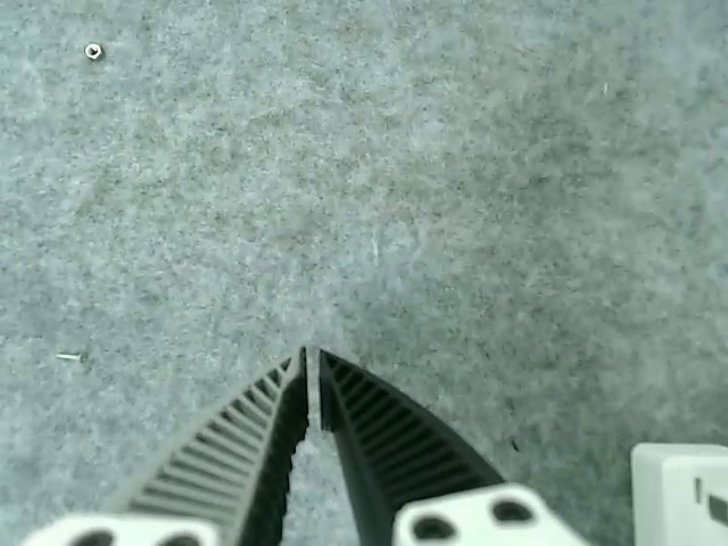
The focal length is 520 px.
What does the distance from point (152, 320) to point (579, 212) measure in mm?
138

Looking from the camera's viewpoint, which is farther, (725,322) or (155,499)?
(725,322)

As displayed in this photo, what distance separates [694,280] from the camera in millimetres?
159

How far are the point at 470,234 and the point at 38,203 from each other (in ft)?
0.450

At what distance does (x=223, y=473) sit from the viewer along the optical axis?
0.275 ft

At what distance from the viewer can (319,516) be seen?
0.158 meters

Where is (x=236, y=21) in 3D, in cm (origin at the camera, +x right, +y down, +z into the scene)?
(-3.7, -8.0, 16.6)

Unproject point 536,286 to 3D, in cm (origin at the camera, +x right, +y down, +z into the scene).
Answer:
(5.7, 0.5, 16.0)

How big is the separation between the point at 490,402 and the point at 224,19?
5.81 inches

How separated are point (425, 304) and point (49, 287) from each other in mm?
119

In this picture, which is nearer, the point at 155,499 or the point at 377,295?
the point at 155,499

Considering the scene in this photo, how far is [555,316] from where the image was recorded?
16.0 cm

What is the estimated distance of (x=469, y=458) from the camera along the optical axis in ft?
0.289

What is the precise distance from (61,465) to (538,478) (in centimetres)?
14.9

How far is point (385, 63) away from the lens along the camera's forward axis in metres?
0.164

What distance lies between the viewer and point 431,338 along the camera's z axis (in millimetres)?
161

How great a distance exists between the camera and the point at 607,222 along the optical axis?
16.0 centimetres

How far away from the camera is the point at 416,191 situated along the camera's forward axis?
163 millimetres

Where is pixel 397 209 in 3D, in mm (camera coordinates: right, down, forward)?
(14, -19, 163)

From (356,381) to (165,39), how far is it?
0.415 ft
